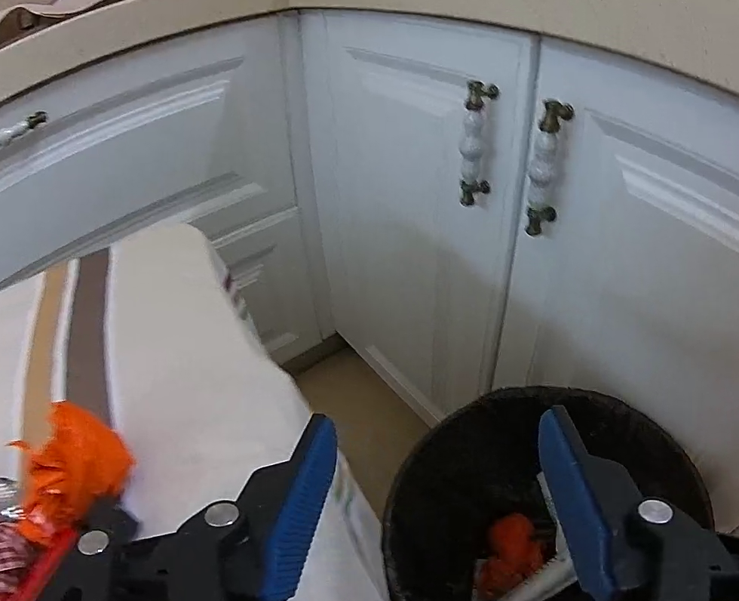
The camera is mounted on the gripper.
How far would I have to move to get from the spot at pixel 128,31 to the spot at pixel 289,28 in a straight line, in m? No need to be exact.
Roughly 0.23 m
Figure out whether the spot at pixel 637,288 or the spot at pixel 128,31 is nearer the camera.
The spot at pixel 637,288
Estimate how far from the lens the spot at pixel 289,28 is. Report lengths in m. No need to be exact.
Roughly 0.56 m
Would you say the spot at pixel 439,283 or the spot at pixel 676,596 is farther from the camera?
The spot at pixel 439,283
